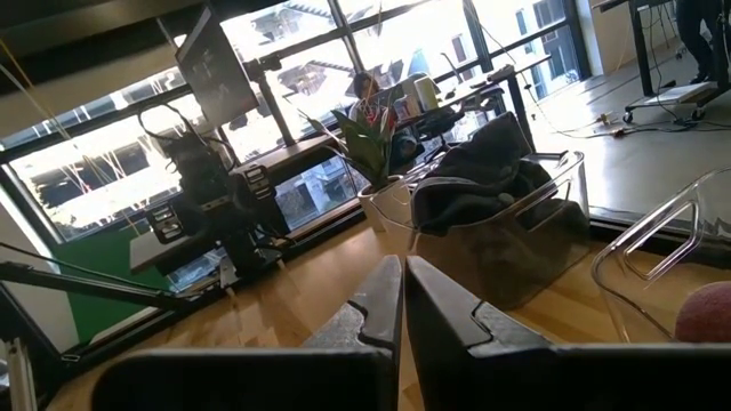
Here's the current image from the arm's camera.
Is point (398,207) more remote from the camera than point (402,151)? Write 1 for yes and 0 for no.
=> 0
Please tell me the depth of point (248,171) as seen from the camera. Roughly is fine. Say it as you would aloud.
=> Fifty-eight centimetres
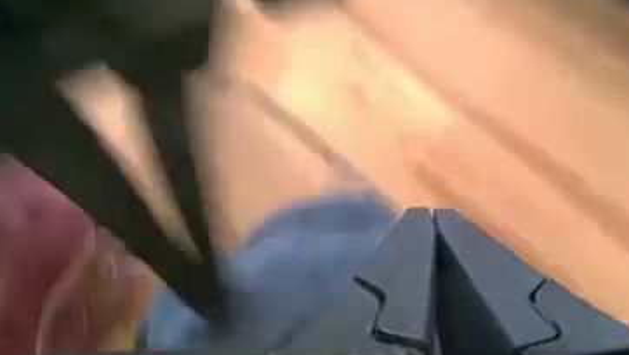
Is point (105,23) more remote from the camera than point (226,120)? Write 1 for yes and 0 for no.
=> 0
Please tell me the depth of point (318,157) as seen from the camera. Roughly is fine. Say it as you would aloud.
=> Thirty-six centimetres
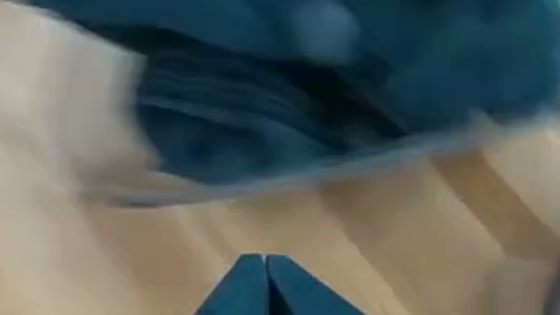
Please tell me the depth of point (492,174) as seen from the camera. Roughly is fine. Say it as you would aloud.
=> Twenty-three centimetres
